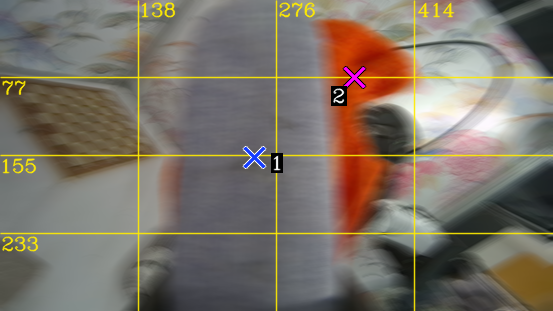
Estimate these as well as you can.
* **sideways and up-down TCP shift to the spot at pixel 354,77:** Right by 1.9 inches; up by 2.8 inches
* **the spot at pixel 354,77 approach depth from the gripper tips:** 1.5 inches
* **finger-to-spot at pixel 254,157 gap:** 2.1 inches
